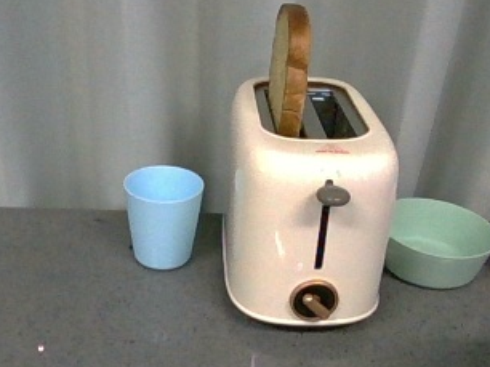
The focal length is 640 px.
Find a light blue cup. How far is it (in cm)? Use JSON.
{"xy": [168, 242], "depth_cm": 62.6}
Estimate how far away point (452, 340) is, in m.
0.564
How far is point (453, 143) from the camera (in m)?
0.726
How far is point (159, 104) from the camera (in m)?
0.691
